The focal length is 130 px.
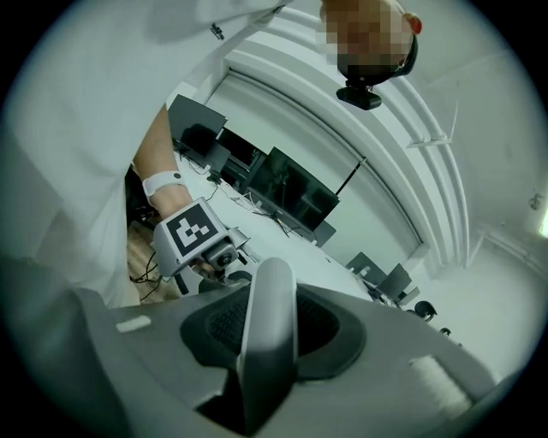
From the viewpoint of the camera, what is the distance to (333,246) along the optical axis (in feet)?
4.820

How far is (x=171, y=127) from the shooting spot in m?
0.776

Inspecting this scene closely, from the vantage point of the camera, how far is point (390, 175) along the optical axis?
100.6 centimetres

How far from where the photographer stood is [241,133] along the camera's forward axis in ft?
3.758

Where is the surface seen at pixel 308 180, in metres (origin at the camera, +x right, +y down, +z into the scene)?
(0.252, -0.274, 0.878)

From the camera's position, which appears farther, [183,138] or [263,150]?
[263,150]

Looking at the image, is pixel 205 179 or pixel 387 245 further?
pixel 387 245

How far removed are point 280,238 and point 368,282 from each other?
1267mm

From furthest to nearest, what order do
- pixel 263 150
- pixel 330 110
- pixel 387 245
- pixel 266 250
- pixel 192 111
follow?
pixel 387 245 → pixel 263 150 → pixel 330 110 → pixel 192 111 → pixel 266 250

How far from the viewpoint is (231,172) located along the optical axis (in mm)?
1304

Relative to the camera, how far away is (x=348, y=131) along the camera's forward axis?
37.13 inches

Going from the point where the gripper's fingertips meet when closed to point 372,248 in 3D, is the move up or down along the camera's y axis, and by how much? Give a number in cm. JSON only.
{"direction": "down", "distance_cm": 33.5}

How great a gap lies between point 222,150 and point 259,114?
0.583 meters

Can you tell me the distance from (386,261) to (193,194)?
2.410 m

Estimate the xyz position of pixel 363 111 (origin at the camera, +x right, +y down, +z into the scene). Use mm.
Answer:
(773, -926, 777)

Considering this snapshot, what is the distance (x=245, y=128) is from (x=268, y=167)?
2.133 ft

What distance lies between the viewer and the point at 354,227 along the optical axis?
1.384m

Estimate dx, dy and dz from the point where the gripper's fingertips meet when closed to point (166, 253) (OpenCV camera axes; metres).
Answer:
(-0.111, -0.015, 0.011)

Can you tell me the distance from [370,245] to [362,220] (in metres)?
0.410

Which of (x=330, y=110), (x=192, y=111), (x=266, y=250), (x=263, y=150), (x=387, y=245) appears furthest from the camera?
(x=387, y=245)

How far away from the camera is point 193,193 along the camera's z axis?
2.053 feet

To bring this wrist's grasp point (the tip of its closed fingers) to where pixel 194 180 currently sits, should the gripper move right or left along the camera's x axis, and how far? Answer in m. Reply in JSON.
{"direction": "left", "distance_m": 0.504}

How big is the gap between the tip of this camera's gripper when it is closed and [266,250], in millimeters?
561

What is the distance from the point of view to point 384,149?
3.020ft

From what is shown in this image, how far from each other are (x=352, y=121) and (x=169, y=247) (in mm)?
1421

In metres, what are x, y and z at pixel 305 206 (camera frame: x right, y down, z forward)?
(0.240, -0.097, 0.950)

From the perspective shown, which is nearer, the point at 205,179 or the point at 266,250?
the point at 266,250
